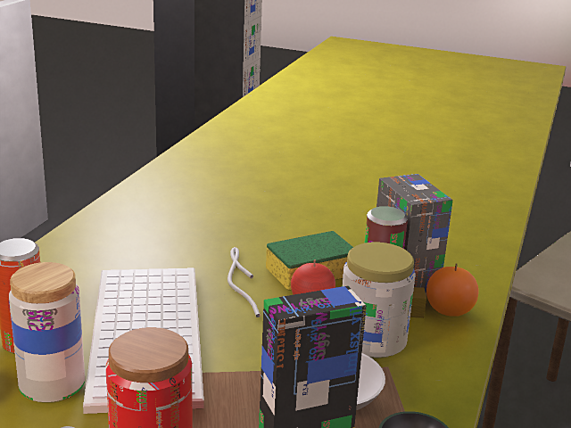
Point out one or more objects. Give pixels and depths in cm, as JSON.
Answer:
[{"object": "sponge", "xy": [305, 253], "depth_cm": 120.4}, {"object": "jar", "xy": [47, 332], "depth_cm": 89.7}]

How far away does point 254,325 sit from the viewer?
1105mm

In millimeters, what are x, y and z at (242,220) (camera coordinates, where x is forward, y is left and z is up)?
(1385, 70, -11)

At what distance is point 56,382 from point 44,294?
0.363 ft

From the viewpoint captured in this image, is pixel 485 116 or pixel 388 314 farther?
pixel 485 116

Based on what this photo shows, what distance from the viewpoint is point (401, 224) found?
1.10 m

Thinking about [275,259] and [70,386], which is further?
[275,259]

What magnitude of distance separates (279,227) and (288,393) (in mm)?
585

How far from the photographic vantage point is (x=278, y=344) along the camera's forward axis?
2.536 ft

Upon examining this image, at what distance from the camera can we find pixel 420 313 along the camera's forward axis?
1.14 metres

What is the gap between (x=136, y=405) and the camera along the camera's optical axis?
819 mm

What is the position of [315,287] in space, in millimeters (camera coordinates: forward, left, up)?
(1121, -39, -97)

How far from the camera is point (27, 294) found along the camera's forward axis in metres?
0.88

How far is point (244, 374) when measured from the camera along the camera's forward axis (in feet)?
3.30

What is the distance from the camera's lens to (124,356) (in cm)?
82.7

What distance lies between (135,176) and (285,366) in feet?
2.69

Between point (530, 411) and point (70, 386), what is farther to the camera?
point (530, 411)

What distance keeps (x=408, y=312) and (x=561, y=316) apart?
36.77 inches
